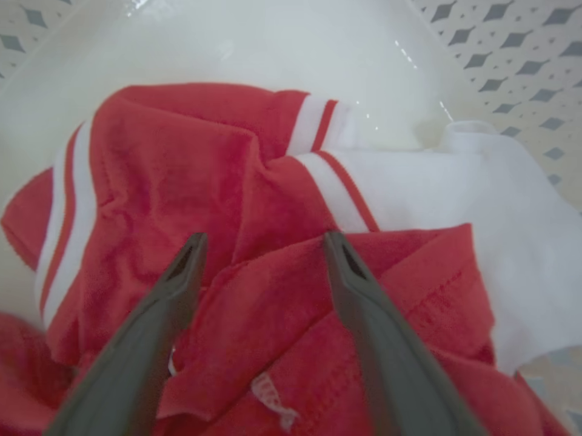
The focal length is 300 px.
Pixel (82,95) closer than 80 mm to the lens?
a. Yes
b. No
b
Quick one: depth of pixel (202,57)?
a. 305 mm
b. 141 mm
b
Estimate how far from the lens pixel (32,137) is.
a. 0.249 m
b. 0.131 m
b
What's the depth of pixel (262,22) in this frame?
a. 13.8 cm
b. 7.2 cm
a
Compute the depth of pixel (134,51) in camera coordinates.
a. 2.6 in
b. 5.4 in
b
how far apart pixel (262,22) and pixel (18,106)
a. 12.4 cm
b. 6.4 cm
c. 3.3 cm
a
